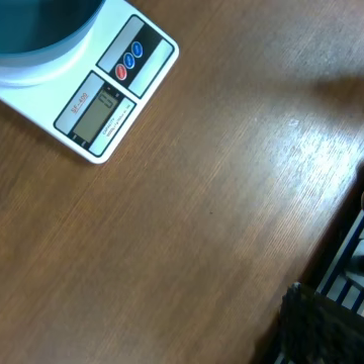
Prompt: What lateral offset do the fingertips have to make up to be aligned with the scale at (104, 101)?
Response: Left: 30 mm.

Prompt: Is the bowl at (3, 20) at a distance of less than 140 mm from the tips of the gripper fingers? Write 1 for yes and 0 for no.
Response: 0

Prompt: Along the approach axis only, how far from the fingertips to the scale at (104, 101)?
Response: 255 mm.

